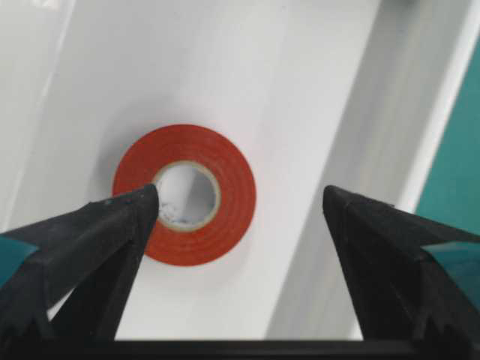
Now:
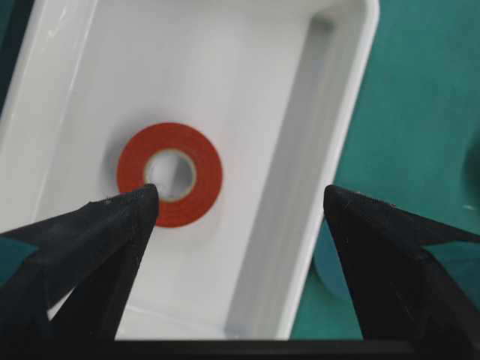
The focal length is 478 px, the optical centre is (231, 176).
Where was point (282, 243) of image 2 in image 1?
[333, 289]
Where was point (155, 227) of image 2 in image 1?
[163, 263]
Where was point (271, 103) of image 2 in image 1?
[321, 98]
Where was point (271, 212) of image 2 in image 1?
[319, 246]
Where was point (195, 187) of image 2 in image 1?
[218, 213]
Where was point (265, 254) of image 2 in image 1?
[308, 302]
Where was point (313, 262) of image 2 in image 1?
hidden
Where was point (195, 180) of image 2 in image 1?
[218, 203]
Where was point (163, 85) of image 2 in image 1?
[175, 72]
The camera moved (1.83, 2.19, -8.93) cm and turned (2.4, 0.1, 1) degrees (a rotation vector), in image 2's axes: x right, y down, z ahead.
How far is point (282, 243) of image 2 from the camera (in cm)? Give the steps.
In image 1: (333, 289)
Lens distortion: small
Corrected for the turn = (333, 289) rotated by (-2.4, -0.1, -1) degrees = (335, 308)
Shift in y = 308 - 243 = 65 px
Pixels from centre = 308 - 176 = 132 px
Depth = (focal length * move down - pixels from centre * move ahead) / shift = (478 * 2.19 - 132 * (-8.93)) / 65 = (1046.82 - (-1178.76)) / 65 = 2225.58 / 65 = 34.2 cm
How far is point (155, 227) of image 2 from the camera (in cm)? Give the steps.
In image 1: (163, 263)
Lens distortion: small
Corrected for the turn = (163, 263) rotated by (-2.4, -0.1, -1) degrees = (163, 285)
Shift in y = 285 - 227 = 58 px
Pixels from centre = 285 - 176 = 109 px
Depth = (focal length * move down - pixels from centre * move ahead) / shift = (478 * 2.19 - 109 * (-8.93)) / 58 = (1046.82 - (-973.37)) / 58 = 2020.19 / 58 = 34.8 cm
